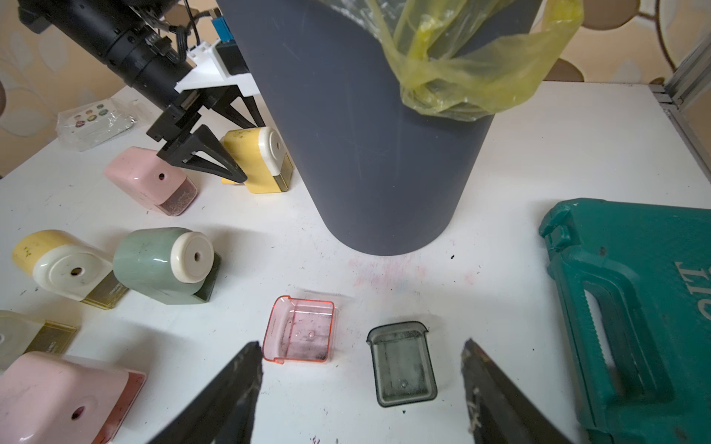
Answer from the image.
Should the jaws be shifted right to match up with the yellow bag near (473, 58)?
yes
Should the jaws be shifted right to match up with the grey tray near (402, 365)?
yes
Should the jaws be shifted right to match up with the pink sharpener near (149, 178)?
no
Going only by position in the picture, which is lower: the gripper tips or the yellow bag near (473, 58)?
the gripper tips
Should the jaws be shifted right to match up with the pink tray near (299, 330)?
no
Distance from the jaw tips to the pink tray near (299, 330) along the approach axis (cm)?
approx. 12.5cm
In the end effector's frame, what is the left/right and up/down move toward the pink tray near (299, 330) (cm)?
left 6.9cm; down 13.2cm
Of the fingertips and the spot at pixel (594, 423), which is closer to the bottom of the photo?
the spot at pixel (594, 423)
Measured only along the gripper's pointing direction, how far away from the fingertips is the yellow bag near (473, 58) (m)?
approx. 0.061m
